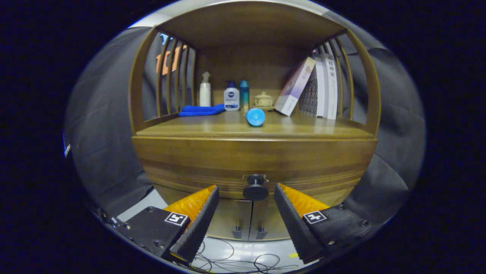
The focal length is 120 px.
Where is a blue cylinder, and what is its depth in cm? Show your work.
Location: (256, 116)
Opposite edges: (245, 117), (265, 117)
Apparent size = 265 - 245 = 20 px
True size ~ 3.2 cm
Distance = focal length * true size / apparent size = 120 * 3.2 / 20 = 19.2 cm
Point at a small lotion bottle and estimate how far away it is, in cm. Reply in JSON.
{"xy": [231, 99], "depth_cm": 44.7}
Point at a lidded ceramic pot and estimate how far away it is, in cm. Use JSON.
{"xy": [263, 99], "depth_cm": 40.2}
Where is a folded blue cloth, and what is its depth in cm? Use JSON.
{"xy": [201, 110], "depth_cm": 37.0}
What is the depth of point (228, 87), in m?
0.430
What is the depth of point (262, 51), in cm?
38.6
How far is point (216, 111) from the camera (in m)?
0.379
